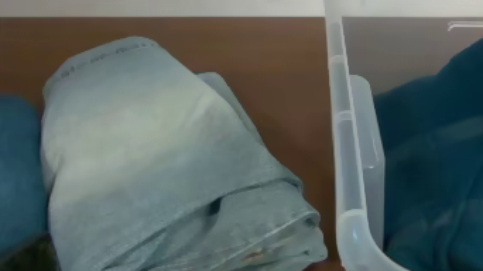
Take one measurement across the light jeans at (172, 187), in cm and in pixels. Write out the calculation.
Actual span ≈ 14.9 cm
Opposite edges: (49, 206), (288, 171)
Apparent span = √((288 - 49)² + (206 - 171)²) = 242 px
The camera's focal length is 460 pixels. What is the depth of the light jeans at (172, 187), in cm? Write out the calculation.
Distance from the camera = focal length · actual span / apparent span = 460 · 14.9 / 242 = 28.3 cm
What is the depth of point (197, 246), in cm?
25.5
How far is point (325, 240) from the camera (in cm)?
30.8
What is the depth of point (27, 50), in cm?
55.1
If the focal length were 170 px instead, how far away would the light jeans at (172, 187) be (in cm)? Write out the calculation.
Distance from the camera = focal length · actual span / apparent span = 170 · 14.9 / 242 = 10.5 cm
